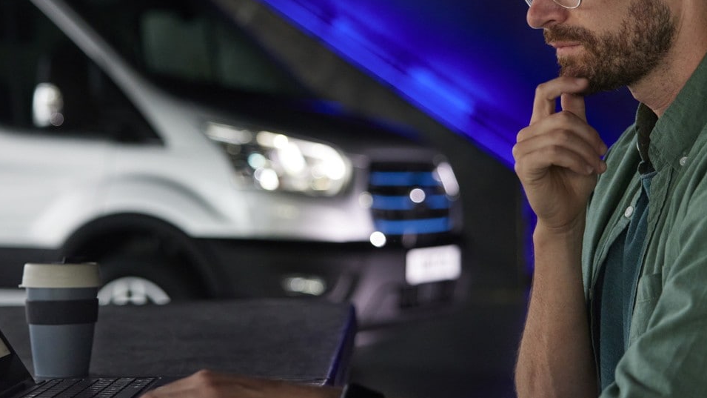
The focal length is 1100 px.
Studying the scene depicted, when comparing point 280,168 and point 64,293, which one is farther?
point 280,168

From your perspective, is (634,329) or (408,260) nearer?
(634,329)

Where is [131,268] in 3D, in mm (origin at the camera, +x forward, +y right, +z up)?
(3935, -794, -249)

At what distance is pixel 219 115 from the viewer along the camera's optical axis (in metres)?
3.89

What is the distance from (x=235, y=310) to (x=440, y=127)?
5338 millimetres

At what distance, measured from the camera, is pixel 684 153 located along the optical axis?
1394 mm

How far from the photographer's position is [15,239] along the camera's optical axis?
395 centimetres

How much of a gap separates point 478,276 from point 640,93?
5323 mm

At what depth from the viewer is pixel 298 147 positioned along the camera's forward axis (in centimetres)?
393

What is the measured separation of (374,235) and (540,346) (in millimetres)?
2348

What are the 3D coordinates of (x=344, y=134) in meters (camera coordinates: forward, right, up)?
(4.04, -0.03, 0.24)

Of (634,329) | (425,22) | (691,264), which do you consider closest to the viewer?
(691,264)

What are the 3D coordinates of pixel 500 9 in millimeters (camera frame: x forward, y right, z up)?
(6954, 928, 1200)

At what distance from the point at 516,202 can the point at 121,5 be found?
338 cm

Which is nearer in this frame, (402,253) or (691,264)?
(691,264)

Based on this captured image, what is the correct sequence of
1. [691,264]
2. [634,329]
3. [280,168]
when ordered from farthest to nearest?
[280,168], [634,329], [691,264]

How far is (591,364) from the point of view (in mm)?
1643

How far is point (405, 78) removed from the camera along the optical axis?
292 inches

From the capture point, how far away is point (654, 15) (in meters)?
1.46

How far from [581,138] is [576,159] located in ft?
0.10

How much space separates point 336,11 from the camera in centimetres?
733

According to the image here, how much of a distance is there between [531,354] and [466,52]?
558 cm

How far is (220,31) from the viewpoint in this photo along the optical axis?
4410mm
